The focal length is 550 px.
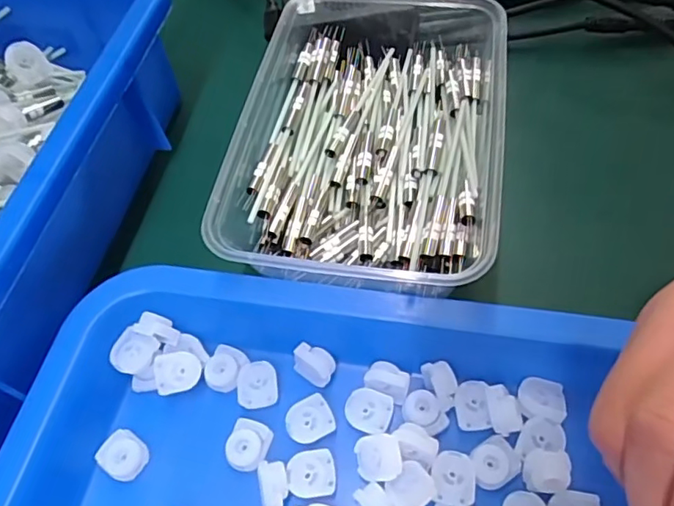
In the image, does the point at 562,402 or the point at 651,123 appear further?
the point at 651,123

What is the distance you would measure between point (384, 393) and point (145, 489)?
0.104m

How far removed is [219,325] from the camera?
0.258 metres

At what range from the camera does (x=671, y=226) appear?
278 millimetres

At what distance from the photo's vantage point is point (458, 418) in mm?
226

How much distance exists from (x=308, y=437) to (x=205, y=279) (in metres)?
0.079

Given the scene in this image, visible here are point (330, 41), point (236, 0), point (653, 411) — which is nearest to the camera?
point (653, 411)

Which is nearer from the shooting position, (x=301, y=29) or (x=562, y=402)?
(x=562, y=402)

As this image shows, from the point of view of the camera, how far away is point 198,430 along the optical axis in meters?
0.242

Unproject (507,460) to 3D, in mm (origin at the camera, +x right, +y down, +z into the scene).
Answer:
(66, 80, 213)

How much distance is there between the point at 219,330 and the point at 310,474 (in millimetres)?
77

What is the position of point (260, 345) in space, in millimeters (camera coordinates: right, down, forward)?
(-35, 42, 255)

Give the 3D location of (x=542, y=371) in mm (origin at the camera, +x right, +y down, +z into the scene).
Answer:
(85, 49, 228)

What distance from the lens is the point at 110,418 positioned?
243 millimetres

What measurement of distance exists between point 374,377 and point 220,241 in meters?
0.084

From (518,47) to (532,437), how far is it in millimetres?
251

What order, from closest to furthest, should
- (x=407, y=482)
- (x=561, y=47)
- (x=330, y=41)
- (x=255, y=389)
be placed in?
(x=407, y=482), (x=255, y=389), (x=330, y=41), (x=561, y=47)

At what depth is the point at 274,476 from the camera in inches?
8.56

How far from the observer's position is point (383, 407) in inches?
9.06

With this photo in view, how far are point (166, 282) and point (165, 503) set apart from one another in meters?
0.089

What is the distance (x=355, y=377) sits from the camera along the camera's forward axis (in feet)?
0.795

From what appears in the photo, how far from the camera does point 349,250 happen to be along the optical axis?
0.251 meters

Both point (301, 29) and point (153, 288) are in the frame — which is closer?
point (153, 288)
